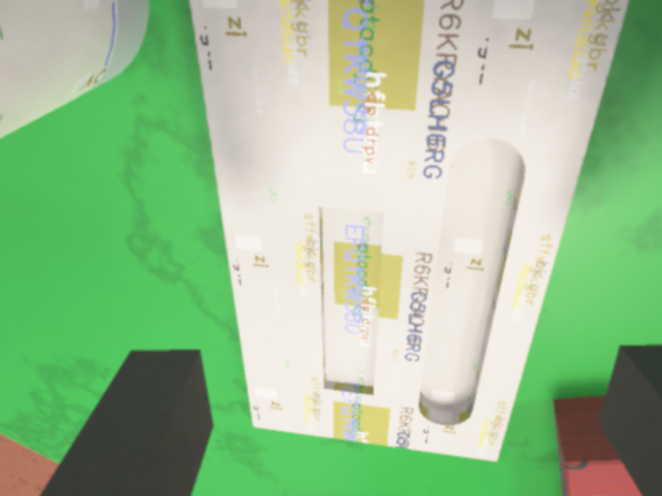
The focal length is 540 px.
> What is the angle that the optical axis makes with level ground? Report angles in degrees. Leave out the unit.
57
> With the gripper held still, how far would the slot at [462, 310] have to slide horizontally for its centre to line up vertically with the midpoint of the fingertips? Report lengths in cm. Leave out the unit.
2.7
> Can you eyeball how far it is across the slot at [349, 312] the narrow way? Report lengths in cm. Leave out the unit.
1.7
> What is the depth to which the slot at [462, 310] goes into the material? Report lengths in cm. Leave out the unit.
1.0
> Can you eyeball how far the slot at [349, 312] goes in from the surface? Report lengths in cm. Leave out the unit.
0.4
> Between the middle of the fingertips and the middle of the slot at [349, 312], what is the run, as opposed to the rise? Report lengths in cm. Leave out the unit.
3.4
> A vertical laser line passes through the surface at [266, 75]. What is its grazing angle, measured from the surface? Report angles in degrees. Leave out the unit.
90
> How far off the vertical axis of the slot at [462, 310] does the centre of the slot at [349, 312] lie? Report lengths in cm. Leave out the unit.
3.3
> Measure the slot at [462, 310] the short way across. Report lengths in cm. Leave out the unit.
1.8
